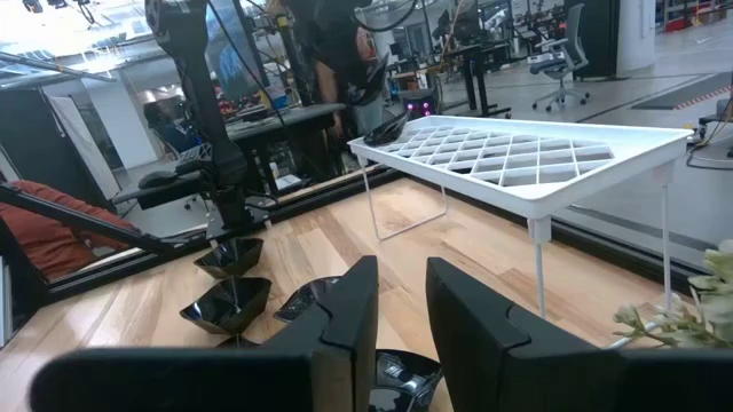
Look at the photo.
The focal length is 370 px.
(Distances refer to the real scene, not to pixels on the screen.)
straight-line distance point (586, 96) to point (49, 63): 5.52 m
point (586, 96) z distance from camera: 4.07 m
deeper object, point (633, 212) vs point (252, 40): point (633, 212)
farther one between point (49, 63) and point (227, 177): point (49, 63)
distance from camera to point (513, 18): 4.32 m
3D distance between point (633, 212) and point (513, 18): 3.32 m
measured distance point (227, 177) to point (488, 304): 0.64 m
